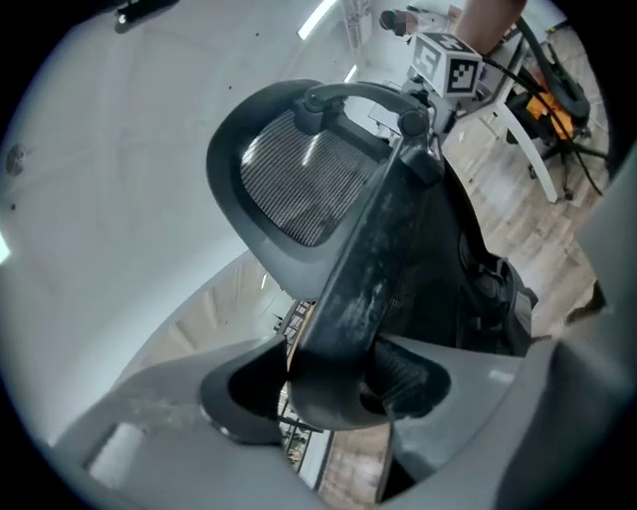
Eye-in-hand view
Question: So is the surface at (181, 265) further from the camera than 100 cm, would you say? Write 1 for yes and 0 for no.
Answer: 1

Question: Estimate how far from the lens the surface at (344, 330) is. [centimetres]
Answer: Approximately 9 cm.

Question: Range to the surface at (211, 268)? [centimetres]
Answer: Maybe 184 cm.

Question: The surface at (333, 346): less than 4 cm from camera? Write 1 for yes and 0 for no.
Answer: 0

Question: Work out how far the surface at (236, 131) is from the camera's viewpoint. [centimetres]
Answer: Looks like 10 cm.

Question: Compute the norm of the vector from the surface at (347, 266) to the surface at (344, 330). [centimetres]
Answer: Straight line: 4 cm.

